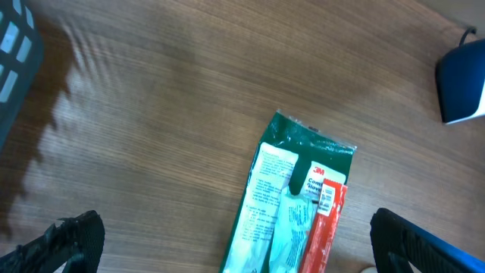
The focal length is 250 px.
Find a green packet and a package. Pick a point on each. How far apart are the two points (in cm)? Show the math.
Green packet: pixel (298, 155), depth ~ 31.5 cm
Package: pixel (295, 211), depth ~ 27.7 cm
Gap across the image ~ 6.2 cm
Depth gap = 31.5 - 27.7 = 3.8 cm
Distance = sqrt(gap across the image**2 + depth gap**2) = sqrt(6.2**2 + 3.8**2) = 7.3 cm
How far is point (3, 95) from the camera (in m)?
0.197
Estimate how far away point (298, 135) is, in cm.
32.0
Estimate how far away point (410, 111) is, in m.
0.385
